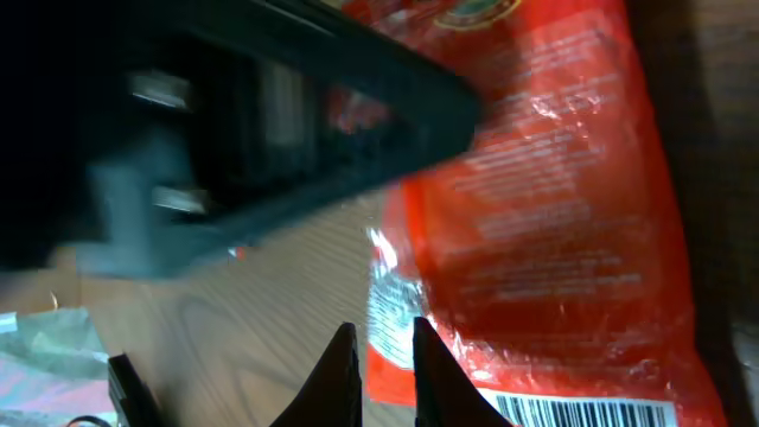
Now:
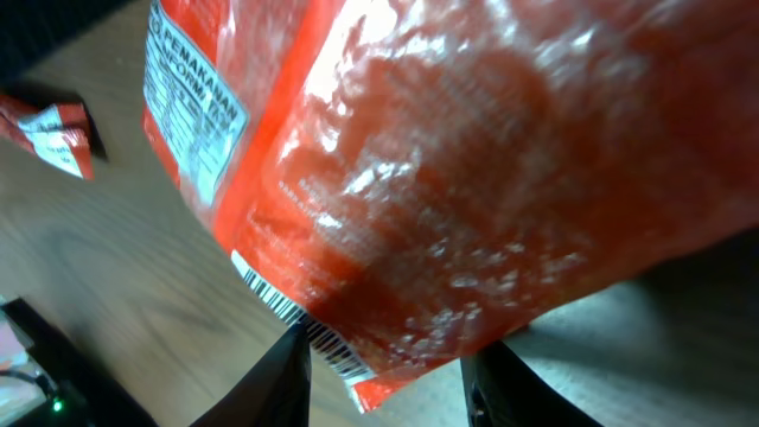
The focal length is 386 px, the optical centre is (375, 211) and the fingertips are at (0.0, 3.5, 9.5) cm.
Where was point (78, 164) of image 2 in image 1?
[236, 247]
